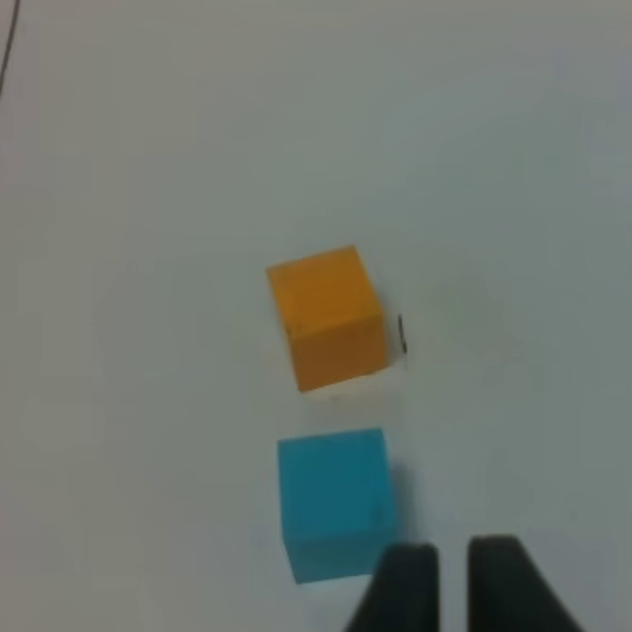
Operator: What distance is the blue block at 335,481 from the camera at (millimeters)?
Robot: 356 millimeters, roughly.
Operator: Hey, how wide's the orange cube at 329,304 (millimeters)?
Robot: Looks like 39 millimeters.
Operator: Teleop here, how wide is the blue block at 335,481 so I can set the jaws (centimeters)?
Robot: Around 4.0 centimeters across.
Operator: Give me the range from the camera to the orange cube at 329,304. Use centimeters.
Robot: I'd say 40.3 centimeters.
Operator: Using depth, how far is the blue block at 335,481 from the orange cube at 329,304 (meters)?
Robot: Just about 0.080 meters.
